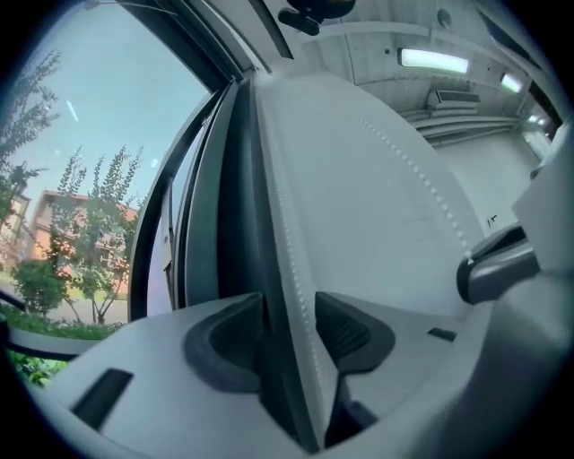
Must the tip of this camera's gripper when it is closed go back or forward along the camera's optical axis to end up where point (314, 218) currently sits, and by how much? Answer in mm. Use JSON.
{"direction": "forward", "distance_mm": 35}

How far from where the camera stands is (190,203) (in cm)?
11.5

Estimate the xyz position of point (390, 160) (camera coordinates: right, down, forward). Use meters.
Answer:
(0.118, -0.078, 0.123)

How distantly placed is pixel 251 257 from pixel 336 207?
100 millimetres

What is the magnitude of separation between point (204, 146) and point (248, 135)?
0.266ft

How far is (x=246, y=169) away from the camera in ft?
0.53

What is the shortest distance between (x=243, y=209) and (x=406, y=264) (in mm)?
169

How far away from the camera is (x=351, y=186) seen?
0.448 ft

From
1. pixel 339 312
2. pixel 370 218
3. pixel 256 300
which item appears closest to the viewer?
pixel 339 312

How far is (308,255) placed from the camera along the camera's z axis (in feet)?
0.45

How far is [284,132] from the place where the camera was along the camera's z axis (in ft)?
0.69

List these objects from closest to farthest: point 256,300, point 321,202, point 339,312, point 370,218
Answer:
point 339,312 < point 256,300 < point 370,218 < point 321,202

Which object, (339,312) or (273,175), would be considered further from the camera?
(273,175)

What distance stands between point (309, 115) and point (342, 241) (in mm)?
229

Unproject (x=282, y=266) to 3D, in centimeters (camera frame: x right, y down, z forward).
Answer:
(-0.5, 4.1, 14.2)

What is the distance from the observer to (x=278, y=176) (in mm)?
183

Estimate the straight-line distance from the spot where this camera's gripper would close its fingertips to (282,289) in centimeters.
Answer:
3.0

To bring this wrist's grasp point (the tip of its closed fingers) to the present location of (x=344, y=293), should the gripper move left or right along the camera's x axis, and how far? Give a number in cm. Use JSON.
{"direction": "right", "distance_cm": 4.5}

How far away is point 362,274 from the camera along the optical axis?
0.11 m

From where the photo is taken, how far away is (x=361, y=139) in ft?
0.48

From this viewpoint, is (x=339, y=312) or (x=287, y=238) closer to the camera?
(x=339, y=312)

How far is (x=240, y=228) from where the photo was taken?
13.4 centimetres

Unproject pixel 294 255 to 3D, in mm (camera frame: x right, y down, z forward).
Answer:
(7, 28, 142)

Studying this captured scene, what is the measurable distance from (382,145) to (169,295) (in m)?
0.31

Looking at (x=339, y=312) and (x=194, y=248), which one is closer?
(x=339, y=312)

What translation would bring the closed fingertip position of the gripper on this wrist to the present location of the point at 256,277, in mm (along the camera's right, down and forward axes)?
(-36, -10, 4)

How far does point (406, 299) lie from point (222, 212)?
0.21 meters
